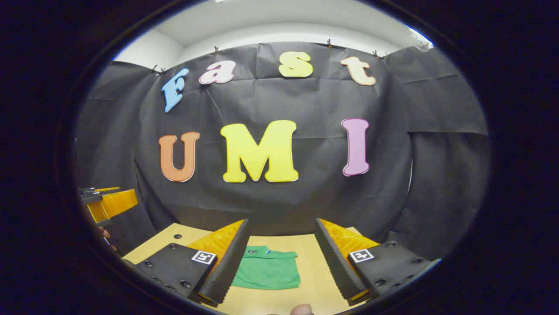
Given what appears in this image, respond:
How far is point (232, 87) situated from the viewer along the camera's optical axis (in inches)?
23.94

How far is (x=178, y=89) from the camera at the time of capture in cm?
56.4

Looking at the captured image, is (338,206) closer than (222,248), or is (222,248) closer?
(222,248)

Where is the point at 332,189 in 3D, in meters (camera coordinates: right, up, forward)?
(0.248, -0.152, 0.612)

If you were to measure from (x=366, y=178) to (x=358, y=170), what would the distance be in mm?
76

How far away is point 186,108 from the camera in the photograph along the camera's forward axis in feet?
1.924

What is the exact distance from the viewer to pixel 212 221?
24.14 inches

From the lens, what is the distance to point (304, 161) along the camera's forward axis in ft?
2.004

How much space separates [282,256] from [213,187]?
0.480 metres

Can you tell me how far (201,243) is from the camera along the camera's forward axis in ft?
0.259

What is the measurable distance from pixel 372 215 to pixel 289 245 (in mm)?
512

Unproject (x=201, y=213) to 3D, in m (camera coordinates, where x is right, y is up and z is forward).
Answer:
(-0.413, -0.314, 0.606)

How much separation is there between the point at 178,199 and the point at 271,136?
632 millimetres

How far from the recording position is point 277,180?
610 millimetres

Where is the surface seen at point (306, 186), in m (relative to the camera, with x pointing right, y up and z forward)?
(0.119, -0.129, 0.609)

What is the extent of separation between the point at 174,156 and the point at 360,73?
1.224 m

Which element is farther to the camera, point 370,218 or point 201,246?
point 370,218

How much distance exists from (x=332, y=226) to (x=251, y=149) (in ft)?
1.770

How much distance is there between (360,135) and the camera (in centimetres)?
59.8

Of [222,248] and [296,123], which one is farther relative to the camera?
[296,123]

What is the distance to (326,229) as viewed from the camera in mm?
112
